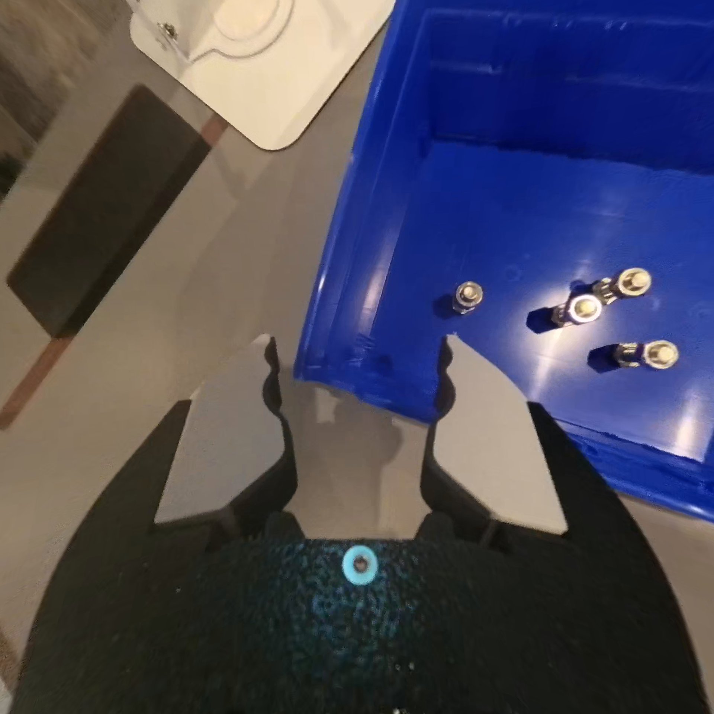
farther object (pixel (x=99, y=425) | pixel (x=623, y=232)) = pixel (x=99, y=425)
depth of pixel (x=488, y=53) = 6.7 inches
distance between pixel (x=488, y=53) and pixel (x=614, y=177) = 4.7 inches
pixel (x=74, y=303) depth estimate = 12.0 inches
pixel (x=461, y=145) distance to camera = 9.0 inches
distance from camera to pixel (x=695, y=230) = 7.7 inches
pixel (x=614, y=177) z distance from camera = 8.1 inches
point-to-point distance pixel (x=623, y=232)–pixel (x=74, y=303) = 19.0 inches
